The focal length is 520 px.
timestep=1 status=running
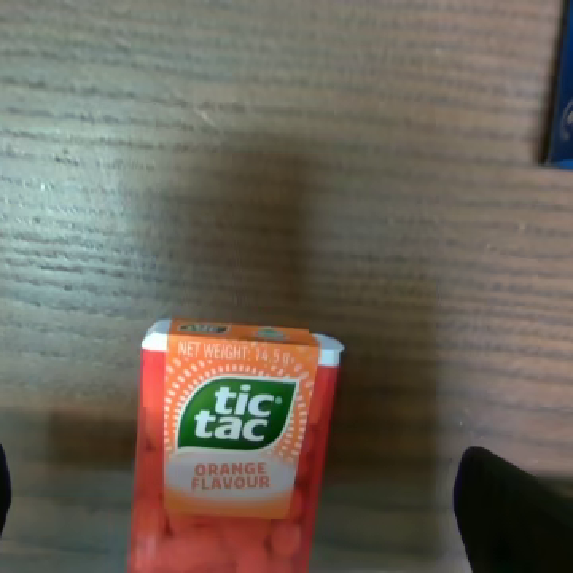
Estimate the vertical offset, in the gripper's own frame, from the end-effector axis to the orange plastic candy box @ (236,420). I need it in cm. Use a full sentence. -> The up/down move of the end effector in its own frame that lines it up with the orange plastic candy box @ (236,420) is 1.6 cm up.
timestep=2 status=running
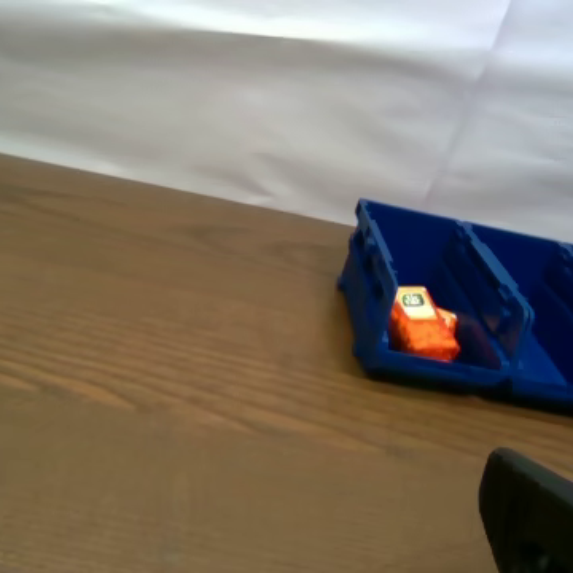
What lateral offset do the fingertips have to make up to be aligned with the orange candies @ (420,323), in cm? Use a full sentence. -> The left-right offset of the orange candies @ (420,323) with respect to the end effector is 13.0 cm to the right.
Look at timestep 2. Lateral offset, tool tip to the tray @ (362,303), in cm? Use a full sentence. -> To be in line with the tray @ (362,303), the fingertips should slide 9.2 cm to the right.
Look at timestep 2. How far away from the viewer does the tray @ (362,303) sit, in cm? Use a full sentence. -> The depth at the tray @ (362,303) is 40.8 cm.
